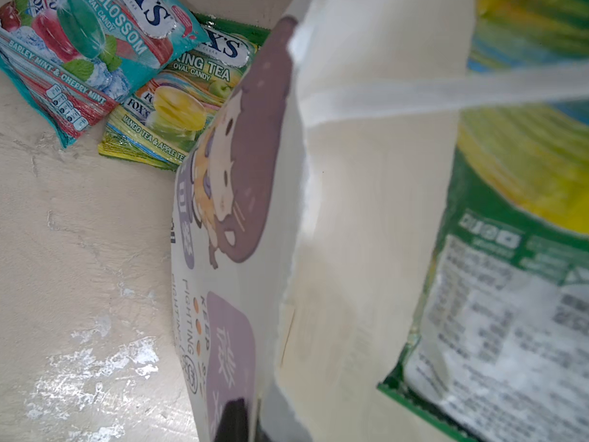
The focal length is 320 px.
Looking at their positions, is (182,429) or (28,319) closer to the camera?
(28,319)

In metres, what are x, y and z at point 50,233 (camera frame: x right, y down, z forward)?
(-0.224, 0.011, 0.265)

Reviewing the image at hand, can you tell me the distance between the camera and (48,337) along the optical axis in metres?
0.258

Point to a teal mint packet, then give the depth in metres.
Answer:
(86, 48), 0.264 metres

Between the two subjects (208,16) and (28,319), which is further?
(208,16)

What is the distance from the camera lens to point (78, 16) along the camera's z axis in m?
0.262

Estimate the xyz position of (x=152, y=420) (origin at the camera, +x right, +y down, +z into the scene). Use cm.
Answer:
(-13.7, 18.0, 28.8)

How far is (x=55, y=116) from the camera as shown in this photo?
253 millimetres

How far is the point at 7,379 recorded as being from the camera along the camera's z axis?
0.796 ft

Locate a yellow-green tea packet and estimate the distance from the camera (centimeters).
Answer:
[171,118], 29.4 centimeters

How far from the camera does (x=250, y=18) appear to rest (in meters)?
0.362

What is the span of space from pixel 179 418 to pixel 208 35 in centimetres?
35.3

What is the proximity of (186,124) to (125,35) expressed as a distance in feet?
0.276

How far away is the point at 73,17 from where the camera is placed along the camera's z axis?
0.261 metres

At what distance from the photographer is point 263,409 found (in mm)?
75

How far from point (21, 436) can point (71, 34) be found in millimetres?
333

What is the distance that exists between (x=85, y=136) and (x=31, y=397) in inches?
8.94

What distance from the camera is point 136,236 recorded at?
0.969 feet
